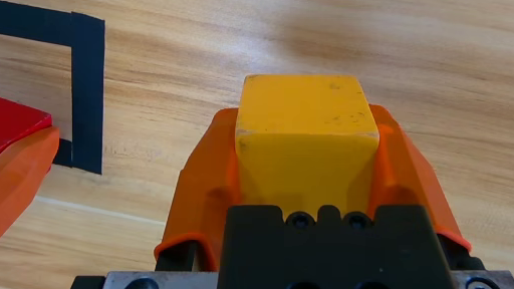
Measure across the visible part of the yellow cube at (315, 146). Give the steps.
Physical span: about 4.1 cm
Endpoints: (236, 146), (376, 146)
Span in the image = 376 - 236 = 140 px
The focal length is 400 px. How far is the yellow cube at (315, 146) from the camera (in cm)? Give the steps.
Depth = focal length * physical span / span in the image = 400 * 4.1 / 140 = 11.7 cm
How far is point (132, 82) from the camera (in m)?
0.23
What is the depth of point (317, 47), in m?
0.22
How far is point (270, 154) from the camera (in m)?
0.12
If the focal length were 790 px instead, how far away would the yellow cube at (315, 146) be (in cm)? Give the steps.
Depth = focal length * physical span / span in the image = 790 * 4.1 / 140 = 23.1 cm
